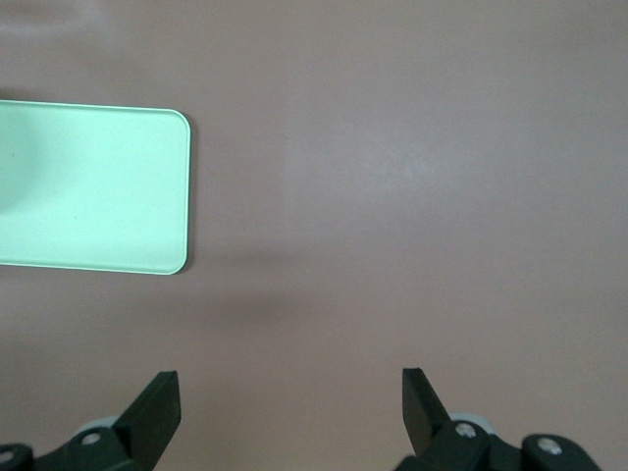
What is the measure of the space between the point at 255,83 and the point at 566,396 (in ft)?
2.383

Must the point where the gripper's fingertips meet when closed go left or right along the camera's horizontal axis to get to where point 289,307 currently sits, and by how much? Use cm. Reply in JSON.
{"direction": "left", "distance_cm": 3.3}

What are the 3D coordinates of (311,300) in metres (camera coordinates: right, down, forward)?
(-0.008, 0.105, 0.627)

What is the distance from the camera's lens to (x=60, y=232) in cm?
62.4

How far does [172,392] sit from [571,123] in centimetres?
68.1

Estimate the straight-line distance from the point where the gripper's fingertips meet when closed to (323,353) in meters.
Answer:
0.491

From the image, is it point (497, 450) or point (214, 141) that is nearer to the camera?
point (497, 450)

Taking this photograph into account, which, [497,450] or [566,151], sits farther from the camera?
[566,151]

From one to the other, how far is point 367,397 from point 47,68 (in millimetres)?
751

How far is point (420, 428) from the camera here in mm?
123

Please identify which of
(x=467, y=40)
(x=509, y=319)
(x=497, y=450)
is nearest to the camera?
(x=497, y=450)

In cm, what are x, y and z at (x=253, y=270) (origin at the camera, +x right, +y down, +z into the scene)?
(-10.3, 5.5, 62.5)

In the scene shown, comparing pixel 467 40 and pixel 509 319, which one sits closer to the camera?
pixel 467 40

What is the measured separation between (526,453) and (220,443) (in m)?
0.673

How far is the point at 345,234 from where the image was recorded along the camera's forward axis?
61.6 centimetres

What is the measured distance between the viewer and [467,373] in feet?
2.072

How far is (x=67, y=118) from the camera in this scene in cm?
60.7

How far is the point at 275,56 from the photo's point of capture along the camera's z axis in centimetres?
59.3

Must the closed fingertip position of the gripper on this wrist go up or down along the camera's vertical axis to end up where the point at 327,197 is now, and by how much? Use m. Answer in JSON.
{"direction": "up", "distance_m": 0.123}

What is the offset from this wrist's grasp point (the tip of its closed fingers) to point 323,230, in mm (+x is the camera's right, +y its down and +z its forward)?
(22, -71, 453)

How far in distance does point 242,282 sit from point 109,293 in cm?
22.8

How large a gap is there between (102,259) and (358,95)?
0.497 meters

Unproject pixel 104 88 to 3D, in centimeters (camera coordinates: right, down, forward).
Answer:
(-34.0, -23.8, 60.4)

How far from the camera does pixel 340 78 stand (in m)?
0.594

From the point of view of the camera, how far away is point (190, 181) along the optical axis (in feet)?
2.016

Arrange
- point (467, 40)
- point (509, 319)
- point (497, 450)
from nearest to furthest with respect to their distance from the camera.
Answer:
point (497, 450), point (467, 40), point (509, 319)

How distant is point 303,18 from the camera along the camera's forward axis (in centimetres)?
58.7
